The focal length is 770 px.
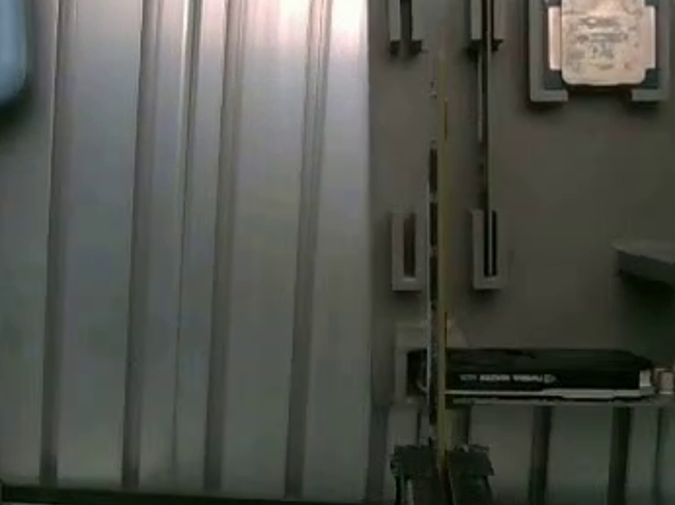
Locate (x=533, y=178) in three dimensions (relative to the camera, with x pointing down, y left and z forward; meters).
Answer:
(-0.035, -0.092, 0.355)

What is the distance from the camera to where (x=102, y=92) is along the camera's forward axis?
0.368 metres

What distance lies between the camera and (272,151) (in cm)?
36.6

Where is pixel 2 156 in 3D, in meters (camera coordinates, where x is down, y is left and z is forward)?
(-0.045, 0.158, 0.371)

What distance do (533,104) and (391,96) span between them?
0.067 m

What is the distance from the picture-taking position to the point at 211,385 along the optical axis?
0.373 m

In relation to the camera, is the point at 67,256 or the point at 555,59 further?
the point at 67,256

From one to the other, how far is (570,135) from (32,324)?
270mm

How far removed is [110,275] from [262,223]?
7.7 centimetres

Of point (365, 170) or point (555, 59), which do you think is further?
point (365, 170)

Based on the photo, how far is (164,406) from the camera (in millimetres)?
375

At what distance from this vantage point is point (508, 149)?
354 mm

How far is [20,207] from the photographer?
1.222 feet

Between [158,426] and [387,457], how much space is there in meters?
0.110

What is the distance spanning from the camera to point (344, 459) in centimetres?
37.3

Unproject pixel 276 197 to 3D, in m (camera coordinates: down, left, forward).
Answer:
(-0.026, 0.029, 0.367)

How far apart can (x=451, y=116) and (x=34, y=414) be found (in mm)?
244

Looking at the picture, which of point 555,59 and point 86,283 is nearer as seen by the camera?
point 555,59

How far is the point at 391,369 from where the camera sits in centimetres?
36.5

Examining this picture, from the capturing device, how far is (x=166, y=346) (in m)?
0.373

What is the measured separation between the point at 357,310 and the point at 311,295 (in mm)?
23
